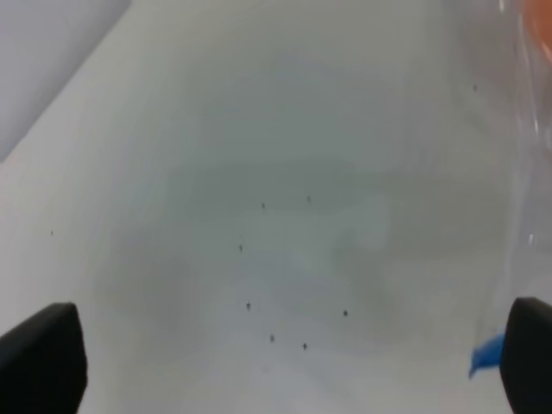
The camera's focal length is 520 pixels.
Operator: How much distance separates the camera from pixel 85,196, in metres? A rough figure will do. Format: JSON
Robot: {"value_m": 0.38}
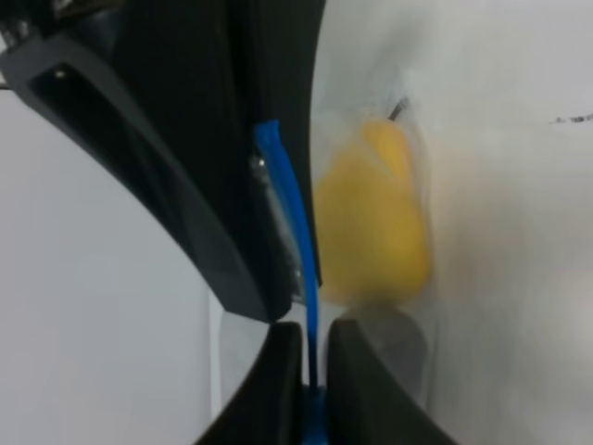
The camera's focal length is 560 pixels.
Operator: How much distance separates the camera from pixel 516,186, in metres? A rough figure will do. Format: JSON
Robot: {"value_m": 0.19}
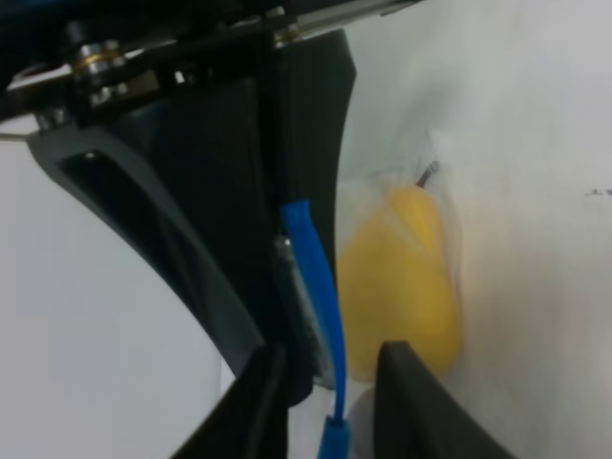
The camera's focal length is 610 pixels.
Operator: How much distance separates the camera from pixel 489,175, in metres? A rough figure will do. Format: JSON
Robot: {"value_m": 0.22}
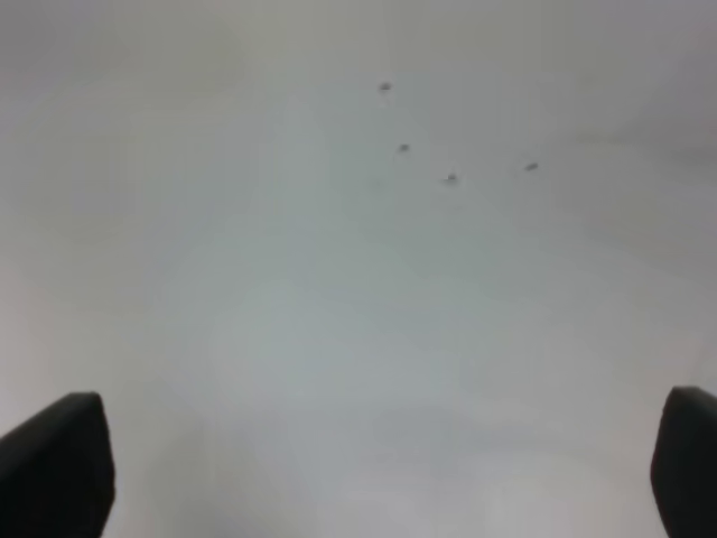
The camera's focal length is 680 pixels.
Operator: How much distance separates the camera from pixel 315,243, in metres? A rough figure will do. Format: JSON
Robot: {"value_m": 0.28}
